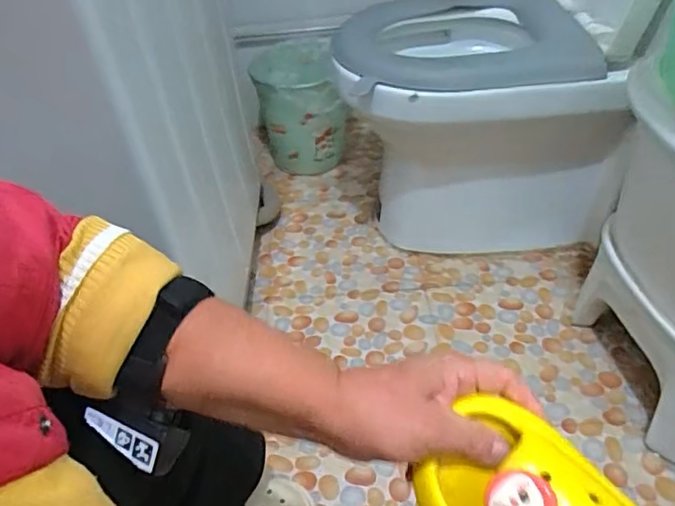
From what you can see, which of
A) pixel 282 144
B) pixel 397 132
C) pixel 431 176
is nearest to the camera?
pixel 397 132

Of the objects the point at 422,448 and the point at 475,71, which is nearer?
the point at 422,448

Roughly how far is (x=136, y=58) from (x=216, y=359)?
1.220 feet

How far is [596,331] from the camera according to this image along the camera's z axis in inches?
37.70

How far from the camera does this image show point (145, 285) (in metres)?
0.34

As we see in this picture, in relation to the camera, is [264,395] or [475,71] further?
[475,71]

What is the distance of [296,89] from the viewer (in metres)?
1.13

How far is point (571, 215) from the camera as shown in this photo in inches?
40.83

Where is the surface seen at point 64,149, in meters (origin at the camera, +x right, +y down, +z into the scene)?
(-0.278, -0.106, 0.556)

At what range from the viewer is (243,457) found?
2.165 feet

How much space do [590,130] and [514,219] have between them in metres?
0.24

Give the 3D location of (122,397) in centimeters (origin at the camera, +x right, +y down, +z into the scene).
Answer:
(-14.3, 9.6, 36.4)

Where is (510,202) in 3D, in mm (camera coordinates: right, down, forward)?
(319, -94, 1034)

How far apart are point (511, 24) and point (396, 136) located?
0.33 meters

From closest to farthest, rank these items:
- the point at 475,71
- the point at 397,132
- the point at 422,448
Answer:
the point at 422,448, the point at 475,71, the point at 397,132

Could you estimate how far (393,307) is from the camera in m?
1.02

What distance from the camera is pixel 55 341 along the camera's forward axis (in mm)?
327

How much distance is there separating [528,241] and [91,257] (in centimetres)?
93.2

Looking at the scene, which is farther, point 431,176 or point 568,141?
point 431,176

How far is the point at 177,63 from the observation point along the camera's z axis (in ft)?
2.33

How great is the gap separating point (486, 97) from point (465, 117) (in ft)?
0.14

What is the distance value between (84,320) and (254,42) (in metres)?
1.07

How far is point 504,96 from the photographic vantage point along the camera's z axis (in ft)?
2.76
